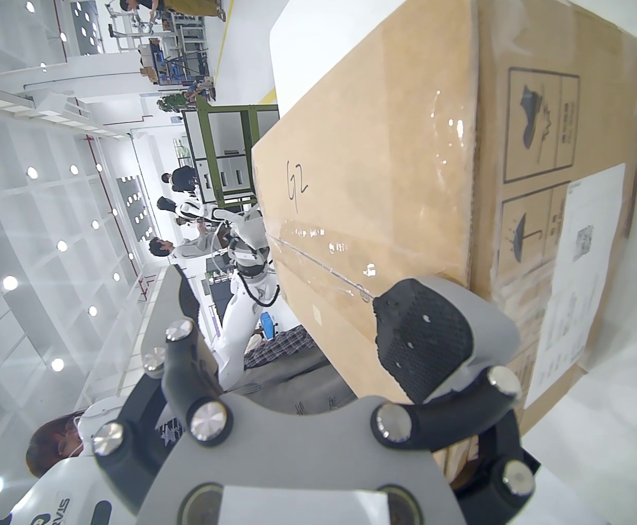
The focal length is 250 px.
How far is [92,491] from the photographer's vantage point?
32.7cm

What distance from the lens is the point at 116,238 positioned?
6525 millimetres

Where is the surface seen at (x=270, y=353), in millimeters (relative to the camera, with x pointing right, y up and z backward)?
(-180, -326, -882)

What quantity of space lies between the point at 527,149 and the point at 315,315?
22.9 cm

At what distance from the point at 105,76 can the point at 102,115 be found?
4.264 feet

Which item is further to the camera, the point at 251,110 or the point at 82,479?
the point at 251,110

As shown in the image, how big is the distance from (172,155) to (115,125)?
1578 millimetres

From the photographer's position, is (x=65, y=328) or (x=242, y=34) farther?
(x=65, y=328)

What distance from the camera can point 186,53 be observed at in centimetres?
460.5

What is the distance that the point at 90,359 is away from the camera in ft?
16.859

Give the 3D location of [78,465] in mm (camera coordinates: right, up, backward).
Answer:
(-398, -340, -360)

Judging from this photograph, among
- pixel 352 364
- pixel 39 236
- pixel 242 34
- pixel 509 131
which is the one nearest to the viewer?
pixel 509 131

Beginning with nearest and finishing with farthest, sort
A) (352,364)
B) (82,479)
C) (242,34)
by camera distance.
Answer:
(352,364) → (82,479) → (242,34)

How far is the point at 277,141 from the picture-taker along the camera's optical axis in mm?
219

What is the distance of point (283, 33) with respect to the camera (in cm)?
47.2

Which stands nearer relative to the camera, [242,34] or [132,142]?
[242,34]

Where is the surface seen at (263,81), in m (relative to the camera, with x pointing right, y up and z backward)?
(-0.565, 1.838, -2.343)

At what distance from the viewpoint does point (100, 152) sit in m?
5.823

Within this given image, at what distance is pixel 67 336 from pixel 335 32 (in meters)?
7.182

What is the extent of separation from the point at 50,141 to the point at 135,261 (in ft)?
11.437

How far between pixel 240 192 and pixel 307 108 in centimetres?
191.0

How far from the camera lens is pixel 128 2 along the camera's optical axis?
8.740 ft

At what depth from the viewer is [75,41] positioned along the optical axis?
4271 millimetres
